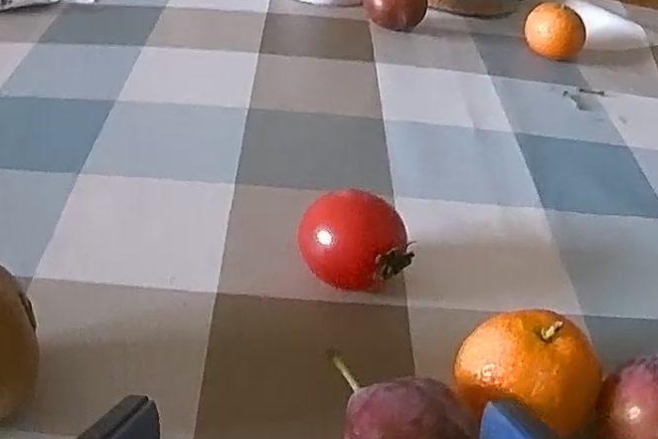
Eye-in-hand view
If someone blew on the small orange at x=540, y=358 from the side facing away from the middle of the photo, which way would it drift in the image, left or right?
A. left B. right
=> A
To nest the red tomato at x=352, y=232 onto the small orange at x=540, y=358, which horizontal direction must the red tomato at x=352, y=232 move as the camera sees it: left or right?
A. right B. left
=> A
